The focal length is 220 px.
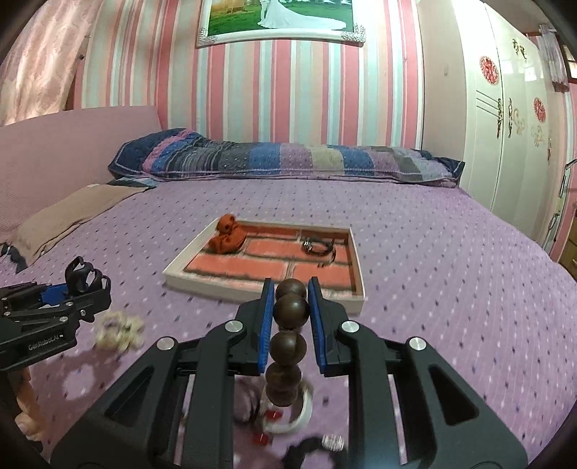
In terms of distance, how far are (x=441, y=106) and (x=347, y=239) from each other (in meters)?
1.472

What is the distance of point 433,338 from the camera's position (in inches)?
9.52

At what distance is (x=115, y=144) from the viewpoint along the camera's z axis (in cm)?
106.0

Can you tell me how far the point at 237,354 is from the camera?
0.210ft

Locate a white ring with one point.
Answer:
(299, 421)

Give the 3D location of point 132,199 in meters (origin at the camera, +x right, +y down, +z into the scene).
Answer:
(-0.671, -0.130, 0.790)

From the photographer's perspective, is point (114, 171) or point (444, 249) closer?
point (444, 249)

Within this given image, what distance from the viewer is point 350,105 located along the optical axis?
146.7 cm

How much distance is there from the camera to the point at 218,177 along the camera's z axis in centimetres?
107.6

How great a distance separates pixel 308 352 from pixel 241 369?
21.6cm

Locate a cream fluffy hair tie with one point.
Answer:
(119,330)

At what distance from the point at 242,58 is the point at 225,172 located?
3.540 feet

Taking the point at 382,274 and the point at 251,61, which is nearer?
the point at 382,274

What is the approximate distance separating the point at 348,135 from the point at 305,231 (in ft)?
4.434

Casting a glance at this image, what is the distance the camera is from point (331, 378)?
208 mm

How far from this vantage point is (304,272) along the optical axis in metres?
0.400

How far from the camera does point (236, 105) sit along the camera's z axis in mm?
1516

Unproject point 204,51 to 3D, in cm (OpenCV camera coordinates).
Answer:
(-68.4, -146.4, 129.3)

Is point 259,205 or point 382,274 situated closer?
point 382,274
